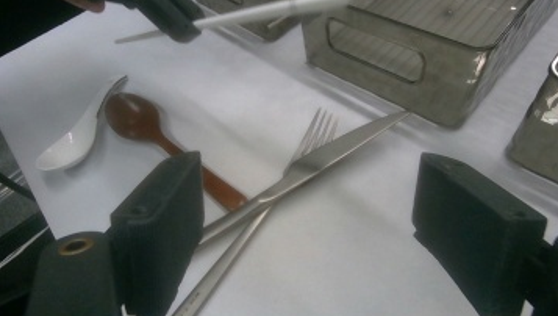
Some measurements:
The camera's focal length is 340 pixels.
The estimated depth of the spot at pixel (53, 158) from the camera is 0.30 metres.
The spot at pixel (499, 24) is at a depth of 0.30 metres.
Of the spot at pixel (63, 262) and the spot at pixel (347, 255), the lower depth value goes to the spot at pixel (63, 262).
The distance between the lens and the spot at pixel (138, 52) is 0.38 metres.
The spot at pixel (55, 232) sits 0.27 metres from the camera.
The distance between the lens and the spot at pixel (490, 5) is 0.32 metres.
